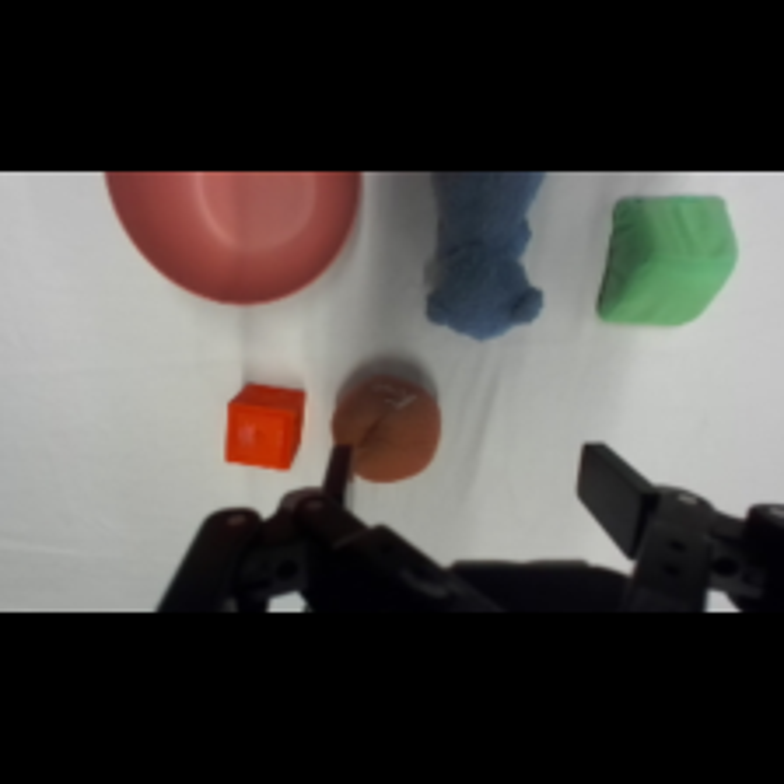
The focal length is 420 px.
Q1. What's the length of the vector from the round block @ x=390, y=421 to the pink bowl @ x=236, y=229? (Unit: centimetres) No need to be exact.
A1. 20 cm

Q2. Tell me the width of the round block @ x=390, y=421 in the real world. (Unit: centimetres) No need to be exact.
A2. 9 cm

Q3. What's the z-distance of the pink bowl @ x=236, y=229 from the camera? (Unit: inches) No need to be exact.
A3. 14 in

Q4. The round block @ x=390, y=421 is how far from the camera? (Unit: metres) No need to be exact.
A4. 0.33 m

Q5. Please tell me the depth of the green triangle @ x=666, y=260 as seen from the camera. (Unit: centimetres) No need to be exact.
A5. 30 cm

